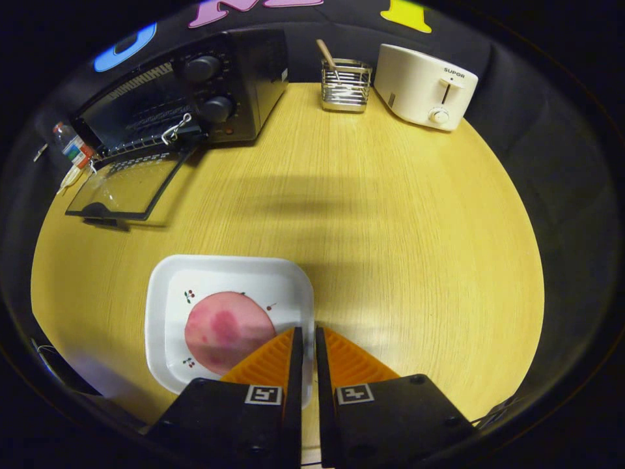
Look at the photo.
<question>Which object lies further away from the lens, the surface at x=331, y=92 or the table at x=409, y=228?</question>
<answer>The surface at x=331, y=92, it's more distant.</answer>
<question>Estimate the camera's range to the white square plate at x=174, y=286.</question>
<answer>The white square plate at x=174, y=286 sits about 17.2 centimeters away.</answer>
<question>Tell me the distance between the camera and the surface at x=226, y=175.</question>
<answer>About 23.0 centimeters.</answer>
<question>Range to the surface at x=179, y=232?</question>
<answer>Close to 20.4 centimeters.</answer>
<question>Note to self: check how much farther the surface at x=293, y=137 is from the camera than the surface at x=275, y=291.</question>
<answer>The surface at x=293, y=137 is farther by 8.3 centimeters.</answer>
